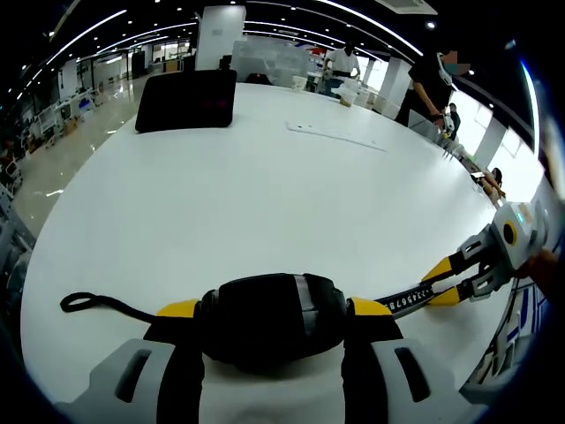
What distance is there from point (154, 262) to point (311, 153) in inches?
12.13

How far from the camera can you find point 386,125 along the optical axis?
72.3 cm

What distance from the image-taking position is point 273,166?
0.282m

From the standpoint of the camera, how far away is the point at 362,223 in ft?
0.773

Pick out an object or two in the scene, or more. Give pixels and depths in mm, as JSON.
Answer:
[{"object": "case", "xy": [272, 316], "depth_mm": 69}]

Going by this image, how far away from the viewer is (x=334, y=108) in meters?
0.667

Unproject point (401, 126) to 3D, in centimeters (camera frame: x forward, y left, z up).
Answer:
(88.6, -78.1, 56.0)

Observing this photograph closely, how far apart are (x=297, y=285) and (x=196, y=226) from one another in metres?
0.147

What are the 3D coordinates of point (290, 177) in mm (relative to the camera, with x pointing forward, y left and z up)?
(269, -18, 55)

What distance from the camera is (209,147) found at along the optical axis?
0.294 meters

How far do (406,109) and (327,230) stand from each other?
154.2cm

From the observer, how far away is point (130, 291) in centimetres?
12.4

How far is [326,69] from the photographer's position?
2.160 meters

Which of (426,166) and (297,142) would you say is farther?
(426,166)

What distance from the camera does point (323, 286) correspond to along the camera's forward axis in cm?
8.3

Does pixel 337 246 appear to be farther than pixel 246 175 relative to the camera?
No

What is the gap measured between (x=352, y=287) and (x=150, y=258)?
0.684 feet

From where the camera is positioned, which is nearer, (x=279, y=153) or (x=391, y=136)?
(x=279, y=153)
